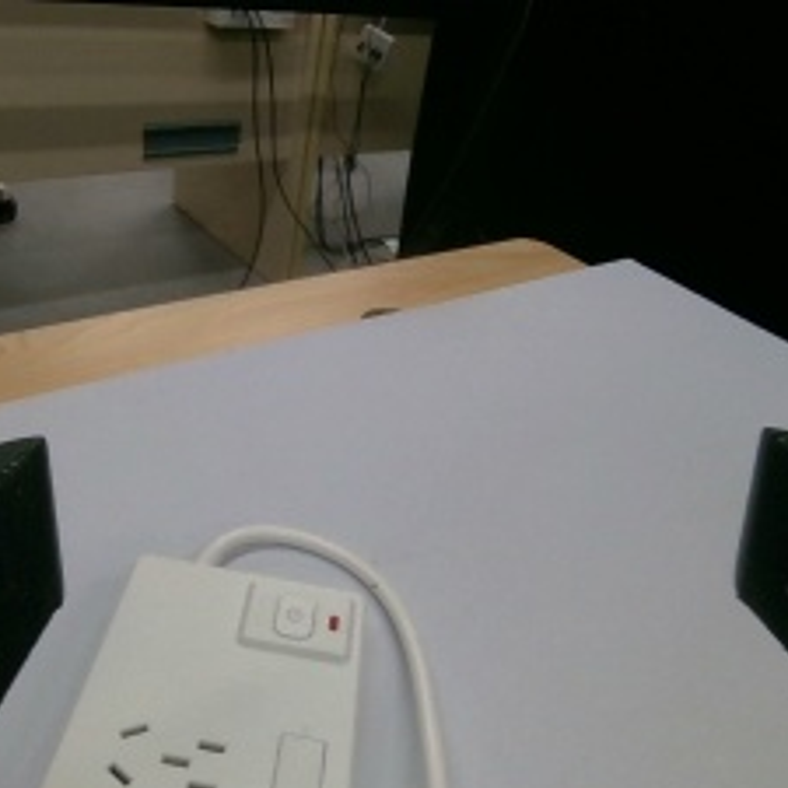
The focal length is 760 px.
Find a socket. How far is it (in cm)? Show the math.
Pixel: (208, 744)
Edges: (77, 697), (353, 716)
Apparent size = √((353 - 77)² + (716 - 697)²) = 277 px
Actual size ≈ 8.5 cm
Distance = focal length · actual size / apparent size = 760 · 8.5 / 277 = 23.3 cm
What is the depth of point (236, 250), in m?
1.924
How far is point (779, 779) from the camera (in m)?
0.269
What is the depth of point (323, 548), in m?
0.321
